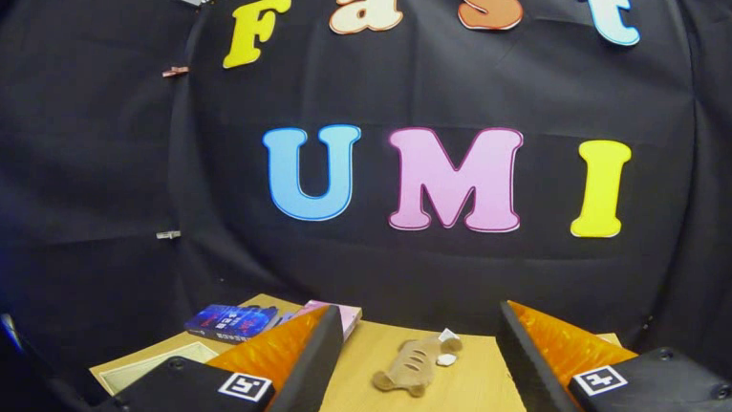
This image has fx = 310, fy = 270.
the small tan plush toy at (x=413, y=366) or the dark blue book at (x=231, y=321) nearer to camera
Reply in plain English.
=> That would be the small tan plush toy.
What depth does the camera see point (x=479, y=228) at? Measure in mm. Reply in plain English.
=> I'd estimate 767 mm.
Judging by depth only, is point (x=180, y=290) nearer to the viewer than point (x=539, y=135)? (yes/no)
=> no
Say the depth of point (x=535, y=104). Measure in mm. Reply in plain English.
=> Around 660 mm.
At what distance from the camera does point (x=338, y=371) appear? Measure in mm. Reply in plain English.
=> It's roughly 634 mm from the lens.
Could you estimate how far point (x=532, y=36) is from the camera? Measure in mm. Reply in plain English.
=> It's about 622 mm away.
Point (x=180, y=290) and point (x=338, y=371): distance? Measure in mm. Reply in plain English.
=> Roughly 877 mm.
